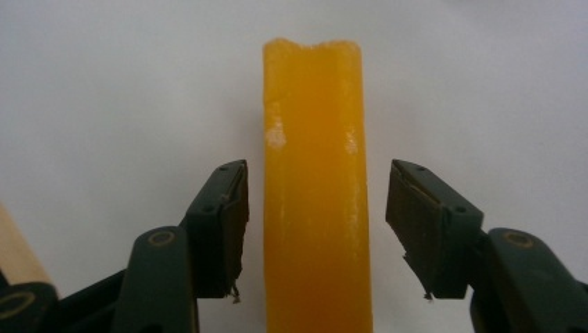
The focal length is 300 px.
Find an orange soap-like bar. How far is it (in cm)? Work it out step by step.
Position in the image: (315, 224)
Edges: (266, 188), (365, 184)
Apparent span = √((365 - 266)² + (188 - 184)²) = 99 px
True span ≈ 2.4 cm
Distance from the camera = focal length × true span / apparent span = 300 × 2.4 / 99 = 7.3 cm
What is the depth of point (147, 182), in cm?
14.7
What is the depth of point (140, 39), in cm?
15.3
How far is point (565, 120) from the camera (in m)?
0.149
